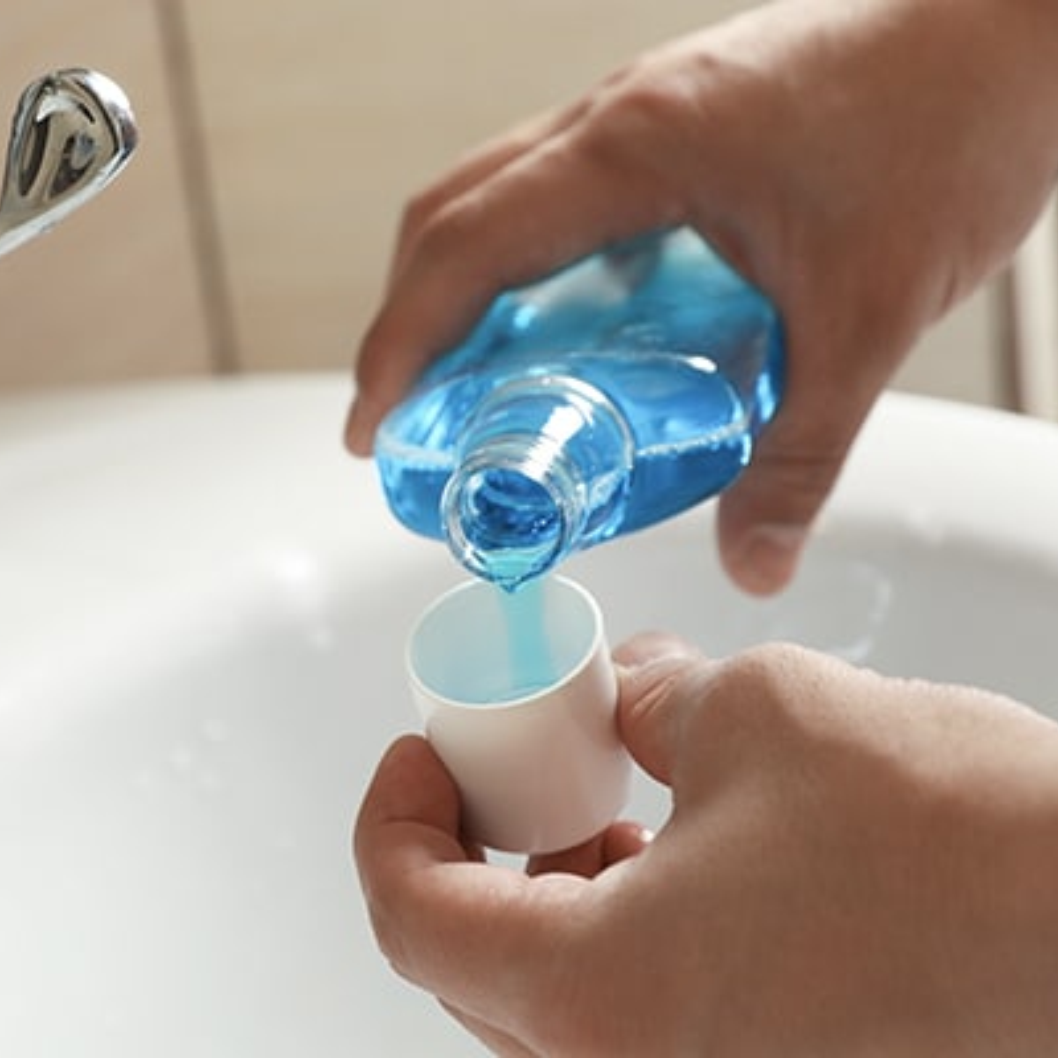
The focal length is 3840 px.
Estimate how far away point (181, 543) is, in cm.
87.5
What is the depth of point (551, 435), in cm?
69.2
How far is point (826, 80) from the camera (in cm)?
79.5
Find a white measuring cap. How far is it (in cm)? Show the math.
Position in the image: (522, 712)
Endpoints: (482, 583), (564, 847)
Span in the image = √((564 - 482)² + (847 - 583)²) = 276 px
Real span ≈ 4.8 cm
Distance from the camera = focal length × real span / span in the image = 3840 × 4.8 / 276 = 66.8 cm
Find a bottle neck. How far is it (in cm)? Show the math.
Position in the image: (535, 477)
Endpoints: (472, 572), (596, 390)
Span in the image = √((596 - 472)² + (572 - 390)²) = 220 px
Real span ≈ 3.9 cm
Distance from the camera = focal length × real span / span in the image = 3840 × 3.9 / 220 = 68.1 cm
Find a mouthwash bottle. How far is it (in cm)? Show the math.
Position in the image: (583, 408)
Endpoints: (403, 519), (768, 302)
Span in the image = √((768 - 403)² + (519 - 302)²) = 425 px
Real span ≈ 8.3 cm
Distance from the camera = focal length × real span / span in the image = 3840 × 8.3 / 425 = 75.0 cm
